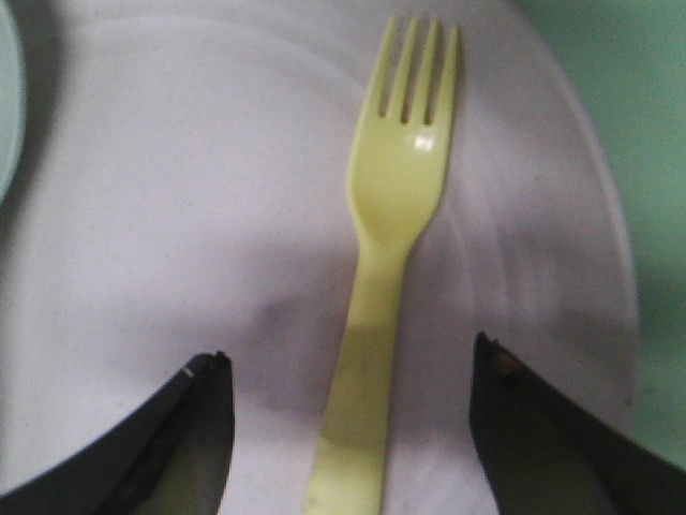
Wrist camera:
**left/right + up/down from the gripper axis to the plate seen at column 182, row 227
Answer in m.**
0.046 m to the left and 0.025 m up

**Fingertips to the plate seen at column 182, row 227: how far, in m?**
0.065 m

